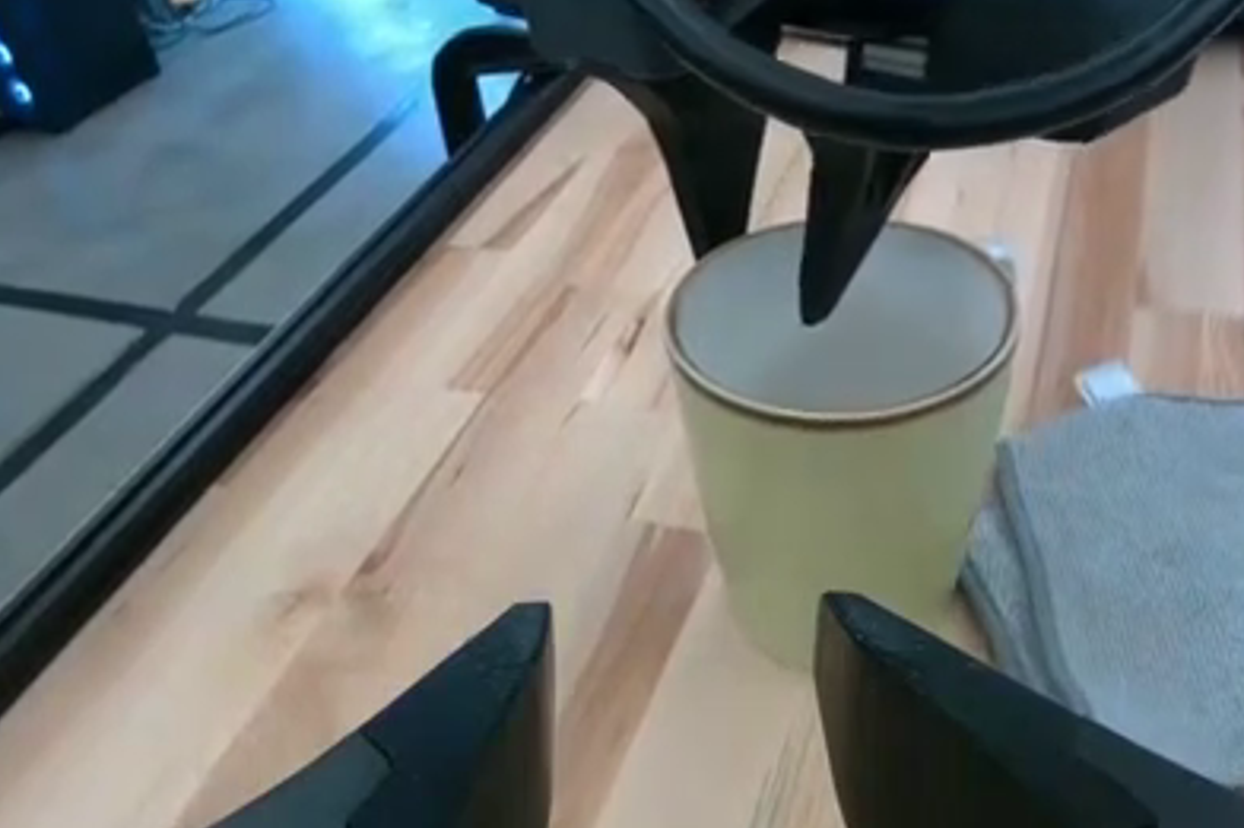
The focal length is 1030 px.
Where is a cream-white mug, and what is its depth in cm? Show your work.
Position in the image: (842, 429)
Edges: (694, 467), (1005, 405)
Size in pixels = √((1005 − 694)² + (467 − 405)²) = 317 px
Physical size ≈ 8.5 cm
Depth = focal length × physical size / size in pixels = 1030 × 8.5 / 317 = 27.6 cm
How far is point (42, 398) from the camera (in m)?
2.078
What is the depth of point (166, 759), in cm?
35.2
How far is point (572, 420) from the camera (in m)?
0.452
